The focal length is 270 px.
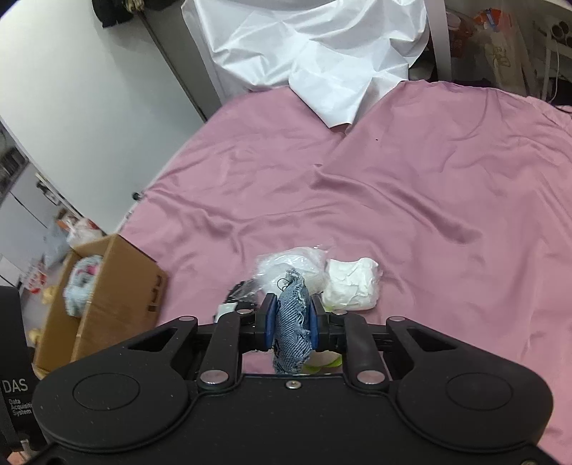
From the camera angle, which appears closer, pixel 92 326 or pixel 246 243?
pixel 92 326

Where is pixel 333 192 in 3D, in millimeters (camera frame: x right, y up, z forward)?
(45, 48, 286)

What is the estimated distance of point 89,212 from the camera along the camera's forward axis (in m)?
1.057

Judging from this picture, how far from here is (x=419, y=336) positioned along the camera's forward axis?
78 mm

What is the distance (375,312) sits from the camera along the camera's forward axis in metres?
0.188

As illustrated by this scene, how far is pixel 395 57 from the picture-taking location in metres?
0.429

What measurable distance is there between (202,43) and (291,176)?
0.564 m

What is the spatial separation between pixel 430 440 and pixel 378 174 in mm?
271

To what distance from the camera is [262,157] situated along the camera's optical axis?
378 mm

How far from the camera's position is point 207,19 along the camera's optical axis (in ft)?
1.579

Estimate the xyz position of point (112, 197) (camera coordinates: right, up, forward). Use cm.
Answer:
(-93.9, 20.2, 114.7)

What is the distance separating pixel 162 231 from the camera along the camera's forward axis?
1.203ft

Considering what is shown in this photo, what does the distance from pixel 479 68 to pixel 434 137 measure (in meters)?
0.650

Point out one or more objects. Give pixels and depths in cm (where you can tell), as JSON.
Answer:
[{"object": "box", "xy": [111, 297], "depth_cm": 22.4}, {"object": "denim plush toy", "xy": [291, 322], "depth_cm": 12.3}, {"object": "filling bag", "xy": [289, 266]}, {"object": "white sheet", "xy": [314, 53], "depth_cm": 48.0}, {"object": "white wad", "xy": [352, 286], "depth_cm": 18.0}]

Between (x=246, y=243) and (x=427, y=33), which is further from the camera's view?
(x=427, y=33)

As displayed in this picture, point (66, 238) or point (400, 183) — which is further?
point (66, 238)

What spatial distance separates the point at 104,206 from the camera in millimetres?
1125

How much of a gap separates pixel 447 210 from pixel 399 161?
92 millimetres
